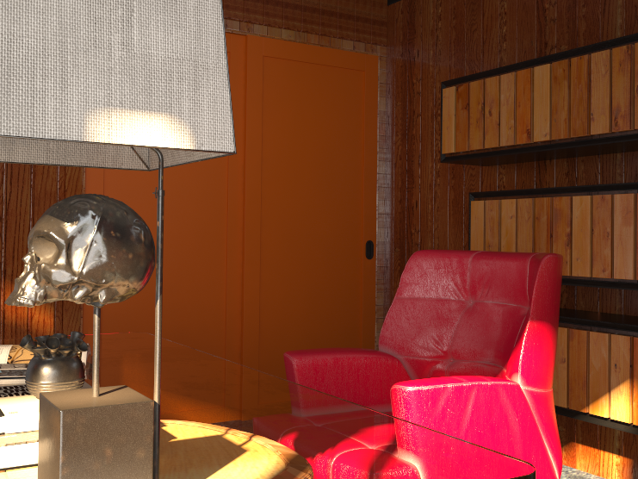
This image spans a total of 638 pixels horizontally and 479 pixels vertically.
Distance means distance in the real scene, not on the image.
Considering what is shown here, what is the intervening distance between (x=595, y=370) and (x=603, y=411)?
0.49 ft

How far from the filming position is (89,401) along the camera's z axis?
989mm

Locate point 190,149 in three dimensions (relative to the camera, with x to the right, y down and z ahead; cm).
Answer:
(-15, -11, 91)

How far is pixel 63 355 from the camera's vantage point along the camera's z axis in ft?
4.32

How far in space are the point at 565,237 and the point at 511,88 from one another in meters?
0.70

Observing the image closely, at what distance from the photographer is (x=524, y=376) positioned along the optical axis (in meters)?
1.93

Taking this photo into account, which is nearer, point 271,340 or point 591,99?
point 591,99

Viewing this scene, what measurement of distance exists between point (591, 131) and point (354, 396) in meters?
1.43

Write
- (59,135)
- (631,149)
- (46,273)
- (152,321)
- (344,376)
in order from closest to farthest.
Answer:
1. (59,135)
2. (46,273)
3. (344,376)
4. (631,149)
5. (152,321)

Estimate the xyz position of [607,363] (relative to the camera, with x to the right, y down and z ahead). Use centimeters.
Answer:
(106, 46, 285)

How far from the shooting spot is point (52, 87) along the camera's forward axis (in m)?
0.83

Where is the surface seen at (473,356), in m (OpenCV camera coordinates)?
(0.47, 0.35, 2.32)

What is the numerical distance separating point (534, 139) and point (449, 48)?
1.11 meters

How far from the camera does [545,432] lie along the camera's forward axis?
1.97 m

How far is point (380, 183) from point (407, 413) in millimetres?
2869

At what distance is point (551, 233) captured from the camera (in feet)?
10.1

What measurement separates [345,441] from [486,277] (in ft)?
3.70

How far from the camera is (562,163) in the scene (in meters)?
3.42

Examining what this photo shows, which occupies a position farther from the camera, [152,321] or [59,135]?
[152,321]

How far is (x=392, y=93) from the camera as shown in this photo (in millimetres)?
4484

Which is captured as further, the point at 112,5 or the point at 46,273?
the point at 46,273

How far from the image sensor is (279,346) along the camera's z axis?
418cm

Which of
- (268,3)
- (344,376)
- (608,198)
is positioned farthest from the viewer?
(268,3)
